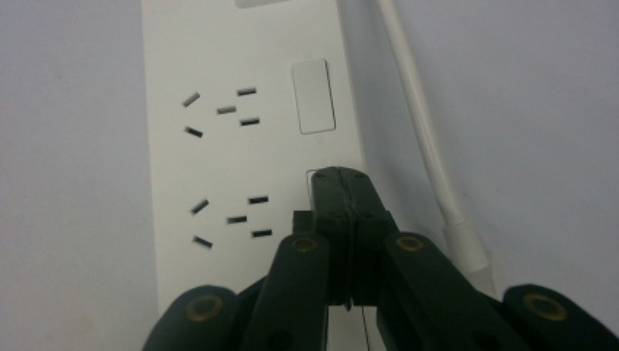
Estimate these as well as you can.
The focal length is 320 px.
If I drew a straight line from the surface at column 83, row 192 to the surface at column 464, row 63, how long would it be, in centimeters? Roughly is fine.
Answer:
19
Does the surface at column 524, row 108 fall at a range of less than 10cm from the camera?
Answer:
no
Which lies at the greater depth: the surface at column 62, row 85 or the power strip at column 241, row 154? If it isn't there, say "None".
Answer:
surface at column 62, row 85
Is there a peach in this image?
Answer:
no
